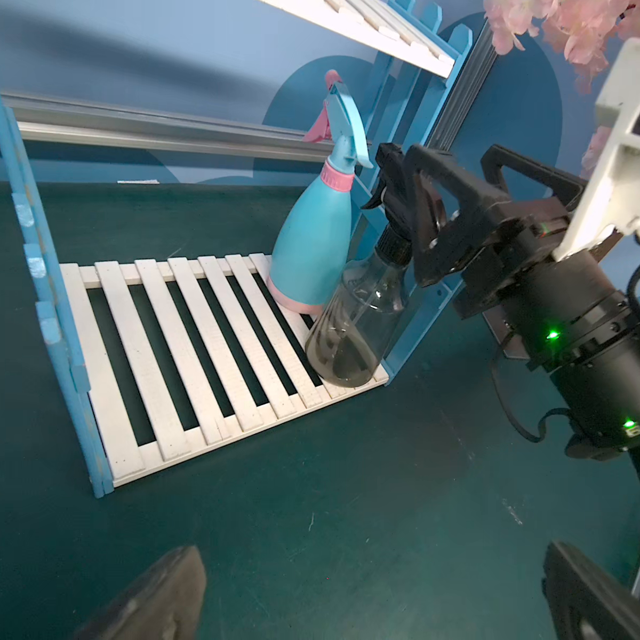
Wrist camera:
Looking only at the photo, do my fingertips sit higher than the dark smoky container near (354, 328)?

No.

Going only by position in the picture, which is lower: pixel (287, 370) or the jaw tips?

In the picture, the jaw tips appear lower than pixel (287, 370).

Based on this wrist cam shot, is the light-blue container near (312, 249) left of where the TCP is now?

Yes.

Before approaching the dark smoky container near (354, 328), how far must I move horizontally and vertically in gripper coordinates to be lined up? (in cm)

It's 1.7 cm to the left and 4.7 cm down in the gripper's frame.

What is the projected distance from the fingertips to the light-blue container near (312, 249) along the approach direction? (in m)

0.300 m or so.

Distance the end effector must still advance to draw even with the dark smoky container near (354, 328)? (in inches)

Around 9.2 in to go.

